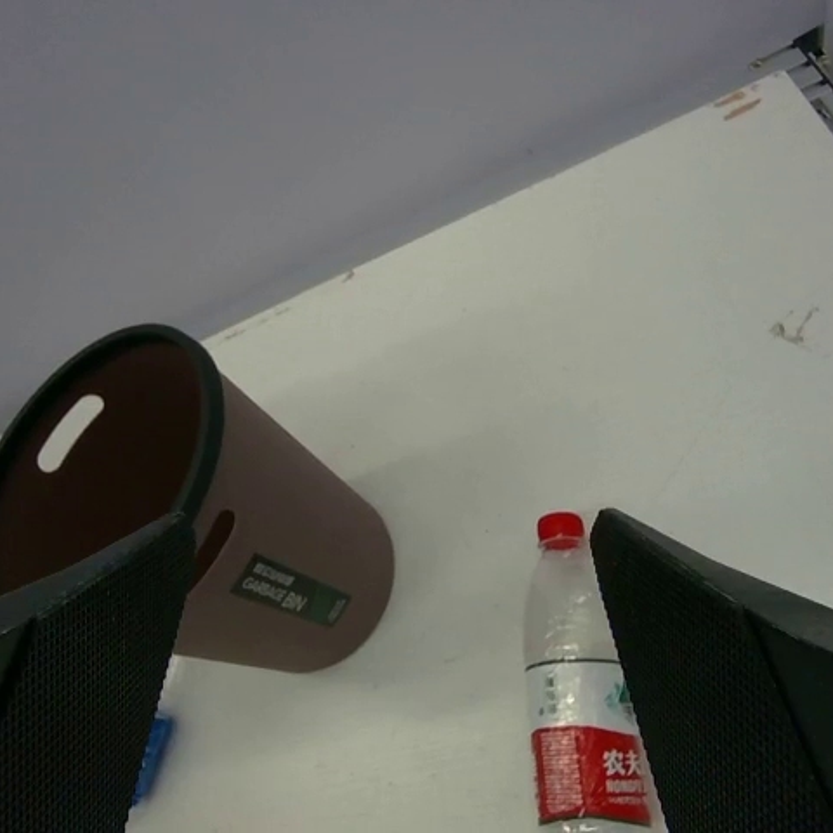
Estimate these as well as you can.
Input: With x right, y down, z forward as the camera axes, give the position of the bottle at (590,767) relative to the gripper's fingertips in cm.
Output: [10.7, 17.0, 22.5]
